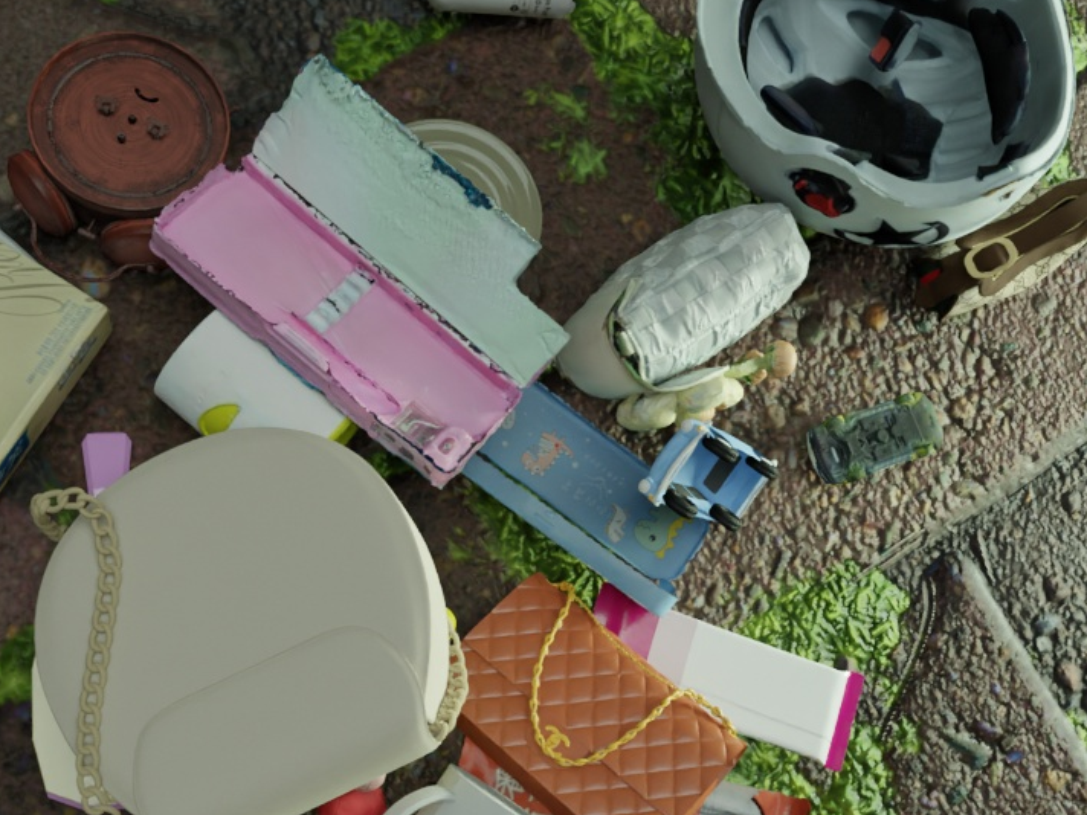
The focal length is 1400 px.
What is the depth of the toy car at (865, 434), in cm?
99.3
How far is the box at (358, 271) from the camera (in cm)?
84.2
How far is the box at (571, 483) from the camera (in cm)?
92.2
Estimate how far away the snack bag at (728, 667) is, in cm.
93.8
